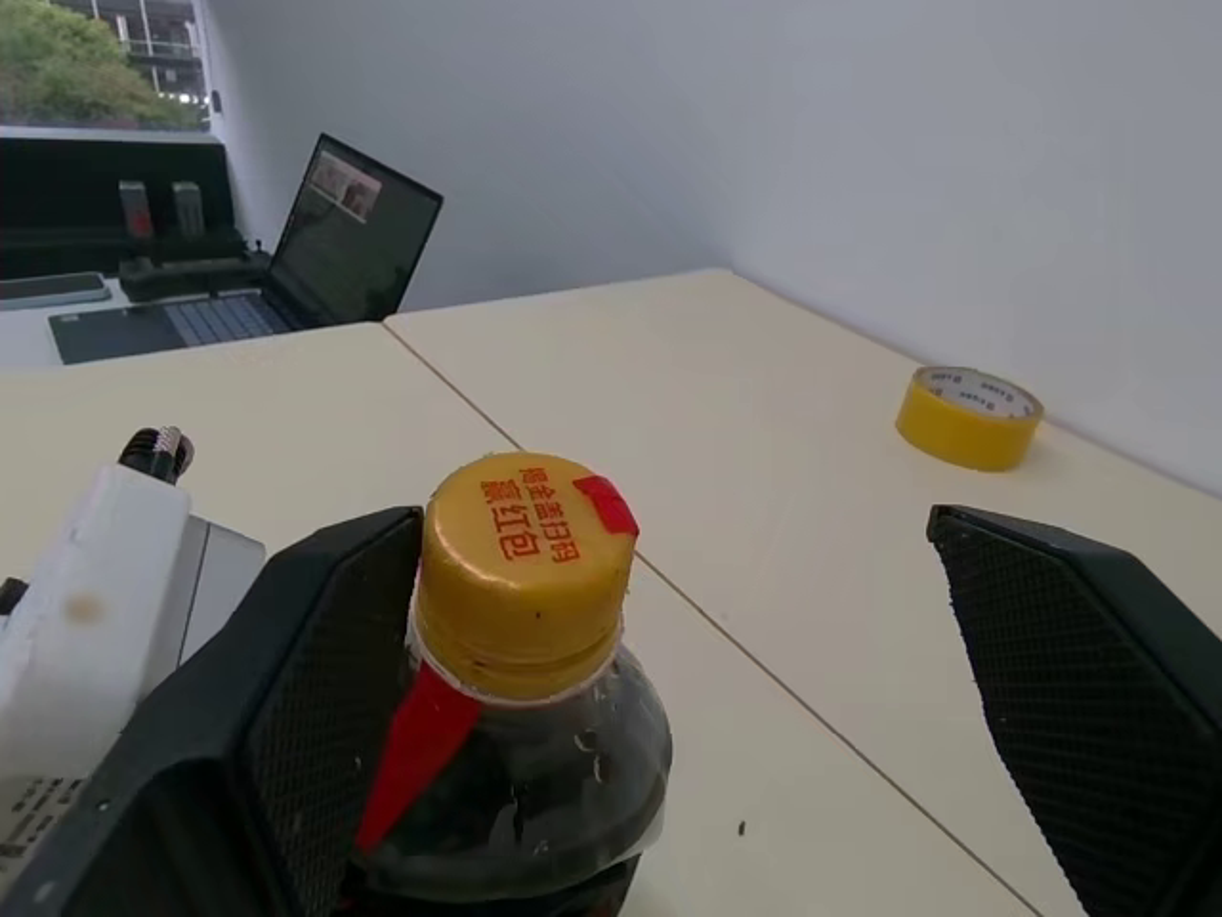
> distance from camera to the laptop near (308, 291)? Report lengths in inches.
about 34.1 inches
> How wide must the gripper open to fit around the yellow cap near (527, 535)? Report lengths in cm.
about 2.7 centimetres
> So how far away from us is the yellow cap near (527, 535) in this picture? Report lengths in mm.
about 96 millimetres
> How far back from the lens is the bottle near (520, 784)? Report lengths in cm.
about 10.4 centimetres
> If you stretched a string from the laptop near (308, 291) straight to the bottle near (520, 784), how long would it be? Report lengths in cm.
about 86.3 centimetres
